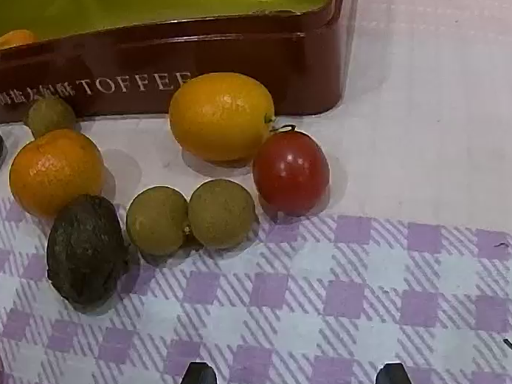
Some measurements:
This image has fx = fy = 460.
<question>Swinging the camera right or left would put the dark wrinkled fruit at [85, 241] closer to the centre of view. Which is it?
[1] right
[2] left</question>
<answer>2</answer>
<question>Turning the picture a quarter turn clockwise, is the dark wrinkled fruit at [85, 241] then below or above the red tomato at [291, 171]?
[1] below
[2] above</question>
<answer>2</answer>
